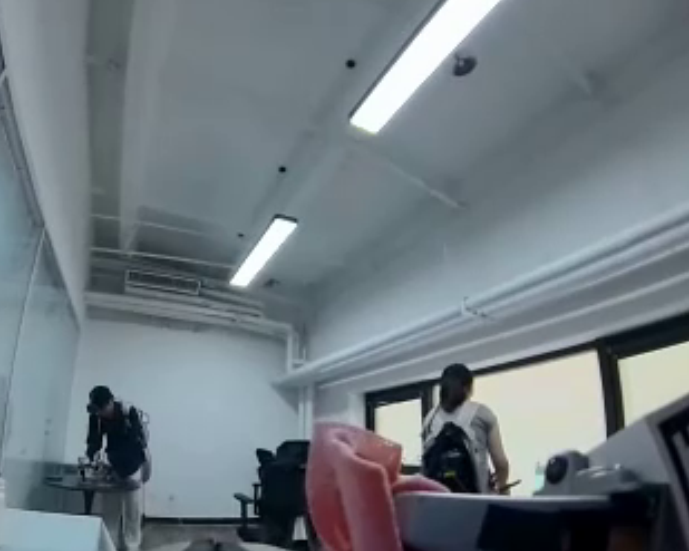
Would the spot at column 328, row 210 be more than 4.4 m from the camera in this shot? No
What distance is the spot at column 335, row 163 from the camera at? A rough figure will do. Reply in plain English. Looks like 2.9 m.
How far is the spot at column 275, row 266 to the spot at column 237, row 404? A rough figure will do. Reply in plain English. Close to 1.9 m.
How far does the camera sit from the spot at column 237, row 404? A rough figure will do. Reply in plain English. Roughly 4.0 m from the viewpoint.
What's the camera's distance to the spot at column 41, row 105? A rough figure will do. Reply in plain English. The camera is 1.2 m from the spot at column 41, row 105.
Determine whether the spot at column 244, row 168 or the spot at column 364, row 407 is closer to the camera. Reply in plain English. It's the spot at column 244, row 168.
